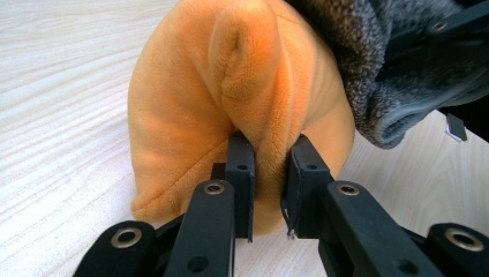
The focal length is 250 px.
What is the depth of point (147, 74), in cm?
9.5
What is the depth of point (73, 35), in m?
0.233
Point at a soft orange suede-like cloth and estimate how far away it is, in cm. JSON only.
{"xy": [237, 70], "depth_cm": 7.7}
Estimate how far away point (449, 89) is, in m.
0.126
